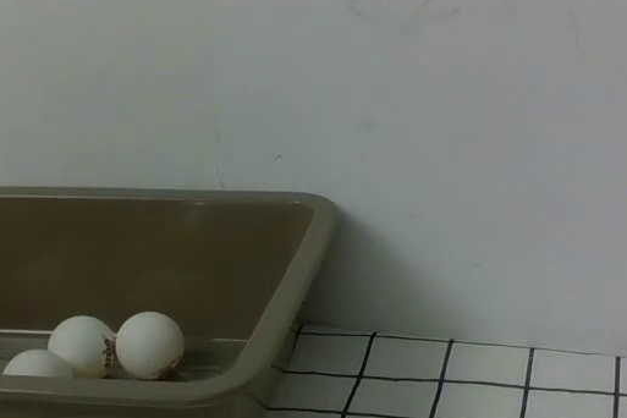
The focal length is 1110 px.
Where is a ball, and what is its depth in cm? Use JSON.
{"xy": [150, 342], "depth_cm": 63.4}
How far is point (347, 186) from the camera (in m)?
0.65
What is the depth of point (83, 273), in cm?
69.8
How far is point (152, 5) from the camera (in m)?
0.63
